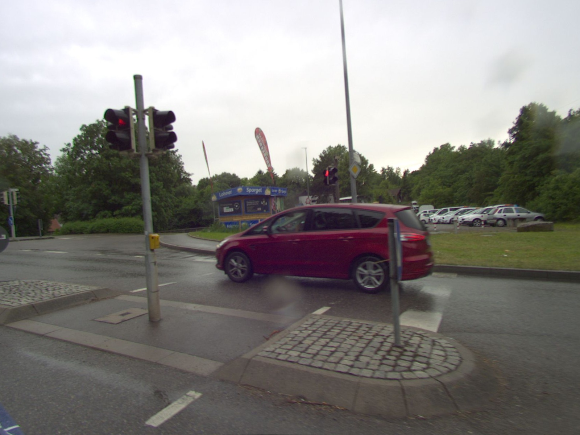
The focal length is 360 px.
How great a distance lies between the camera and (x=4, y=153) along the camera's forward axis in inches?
1858

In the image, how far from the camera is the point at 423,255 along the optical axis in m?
6.12

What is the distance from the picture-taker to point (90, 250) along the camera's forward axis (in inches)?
656

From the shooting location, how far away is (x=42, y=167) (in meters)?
47.9

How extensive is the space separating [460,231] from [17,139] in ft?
188

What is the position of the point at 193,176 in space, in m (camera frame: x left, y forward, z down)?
(18.09, 66.56, -7.48)

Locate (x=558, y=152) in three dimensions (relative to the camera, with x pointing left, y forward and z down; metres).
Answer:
(-21.35, 30.19, -5.03)

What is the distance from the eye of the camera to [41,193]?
41723 millimetres

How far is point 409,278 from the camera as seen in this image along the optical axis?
6261 mm

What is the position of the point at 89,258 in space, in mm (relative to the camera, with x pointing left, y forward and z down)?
(7574, 13250, 1512)

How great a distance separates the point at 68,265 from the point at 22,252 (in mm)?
7567

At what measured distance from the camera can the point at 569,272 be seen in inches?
302

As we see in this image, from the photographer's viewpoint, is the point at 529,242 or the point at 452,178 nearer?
the point at 529,242

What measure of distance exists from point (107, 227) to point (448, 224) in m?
35.6

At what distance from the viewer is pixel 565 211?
977 inches

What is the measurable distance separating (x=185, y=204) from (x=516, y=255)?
1926 inches

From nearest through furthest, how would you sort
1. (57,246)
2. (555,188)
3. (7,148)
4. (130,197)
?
(57,246) < (555,188) < (130,197) < (7,148)

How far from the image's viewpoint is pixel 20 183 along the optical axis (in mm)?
40225

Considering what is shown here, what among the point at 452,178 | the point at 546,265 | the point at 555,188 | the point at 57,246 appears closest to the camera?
the point at 546,265

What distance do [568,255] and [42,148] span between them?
59094 mm

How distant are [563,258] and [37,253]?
19130mm

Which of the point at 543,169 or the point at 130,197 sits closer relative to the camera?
the point at 543,169

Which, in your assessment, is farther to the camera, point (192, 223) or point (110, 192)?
point (192, 223)
